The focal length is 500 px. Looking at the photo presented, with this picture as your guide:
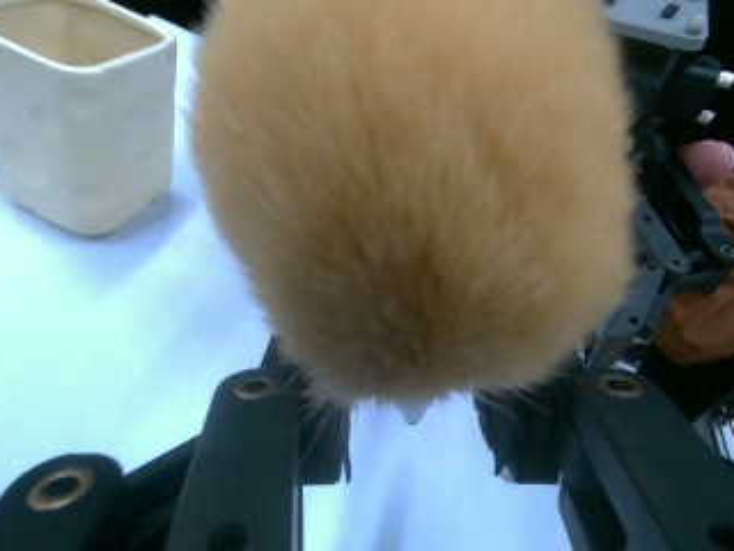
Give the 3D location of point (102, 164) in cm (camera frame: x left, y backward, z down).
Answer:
(14.0, -26.1, -5.9)

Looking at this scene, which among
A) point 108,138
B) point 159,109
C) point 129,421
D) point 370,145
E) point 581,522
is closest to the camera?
point 370,145

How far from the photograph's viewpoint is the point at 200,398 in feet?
0.815

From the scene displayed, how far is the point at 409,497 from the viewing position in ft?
0.804

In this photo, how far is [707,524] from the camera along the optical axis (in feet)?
0.163

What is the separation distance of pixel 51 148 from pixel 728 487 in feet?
0.956

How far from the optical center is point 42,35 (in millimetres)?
277

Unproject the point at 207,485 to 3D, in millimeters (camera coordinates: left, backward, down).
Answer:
(18, -55, 24)

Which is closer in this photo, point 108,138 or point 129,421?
point 129,421

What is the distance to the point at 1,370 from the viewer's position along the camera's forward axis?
22.8 cm

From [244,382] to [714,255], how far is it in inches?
7.25

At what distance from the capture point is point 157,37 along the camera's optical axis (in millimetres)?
276

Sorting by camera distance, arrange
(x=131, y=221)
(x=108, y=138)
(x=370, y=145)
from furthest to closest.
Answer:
(x=131, y=221) → (x=108, y=138) → (x=370, y=145)

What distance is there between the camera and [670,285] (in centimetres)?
17.9

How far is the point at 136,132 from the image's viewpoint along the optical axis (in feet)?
0.883

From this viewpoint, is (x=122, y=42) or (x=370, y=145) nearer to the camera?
(x=370, y=145)

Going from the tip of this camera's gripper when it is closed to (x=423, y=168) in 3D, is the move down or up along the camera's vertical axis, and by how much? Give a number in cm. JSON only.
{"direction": "up", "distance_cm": 1.8}

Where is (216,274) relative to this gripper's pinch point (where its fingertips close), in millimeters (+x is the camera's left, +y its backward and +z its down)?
(102, -195, -8)

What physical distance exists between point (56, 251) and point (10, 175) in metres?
0.047

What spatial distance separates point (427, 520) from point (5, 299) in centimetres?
24.0

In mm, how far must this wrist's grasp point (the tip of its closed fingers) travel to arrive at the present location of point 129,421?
177

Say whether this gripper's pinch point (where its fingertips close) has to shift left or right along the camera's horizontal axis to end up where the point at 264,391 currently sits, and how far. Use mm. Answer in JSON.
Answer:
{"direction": "left", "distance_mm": 24}

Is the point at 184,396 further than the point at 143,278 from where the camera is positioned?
No

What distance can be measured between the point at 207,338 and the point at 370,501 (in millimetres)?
121

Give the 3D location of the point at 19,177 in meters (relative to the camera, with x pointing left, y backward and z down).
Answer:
(0.193, -0.272, -0.054)

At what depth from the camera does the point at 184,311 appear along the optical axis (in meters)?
0.282
